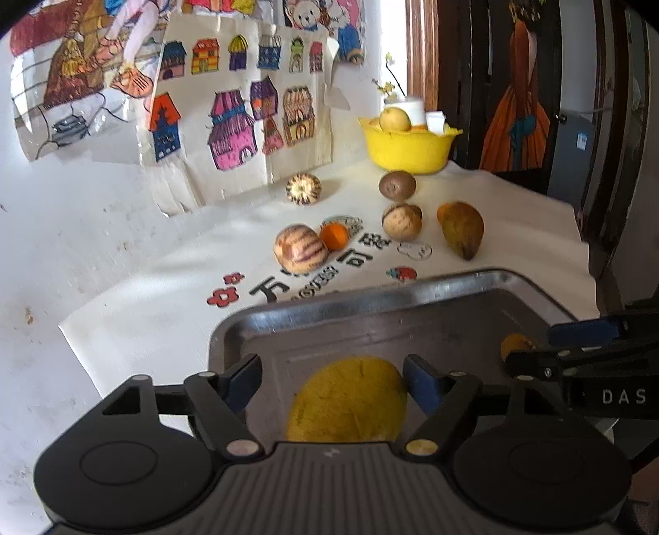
[INFO] the steel tray @ (371, 305) depth from viewpoint (cm): 25.9
[INFO] measured depth of the point at (113, 335) (cm): 23.4
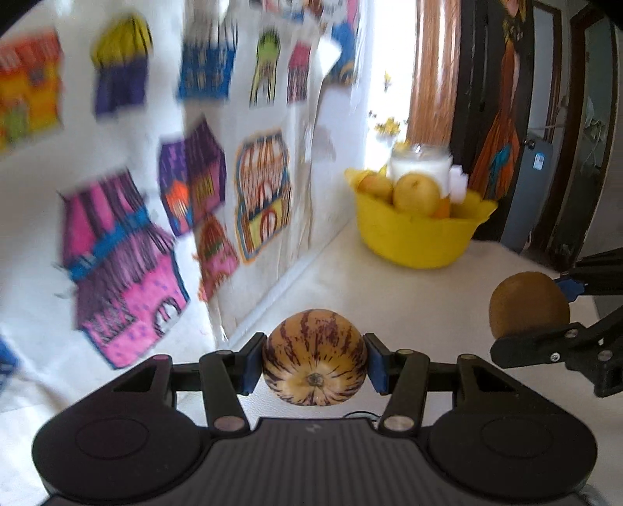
[INFO] the striped melon @ (314, 356) depth from viewpoint (cm): 12.1
[INFO] measured depth of the desk @ (351, 280) (cm): 35.9
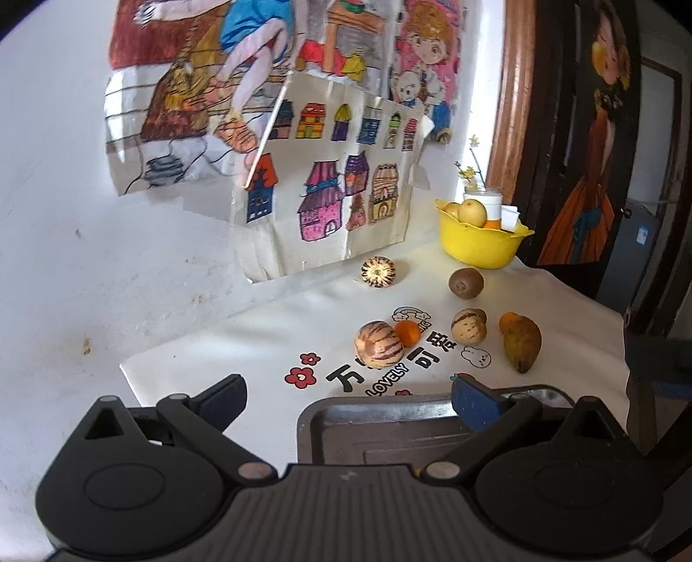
[INFO] the metal tray @ (389, 415) depth from viewpoint (cm): 27.9
[INFO] measured depth of the white printed cloth @ (242, 346) (cm): 34.5
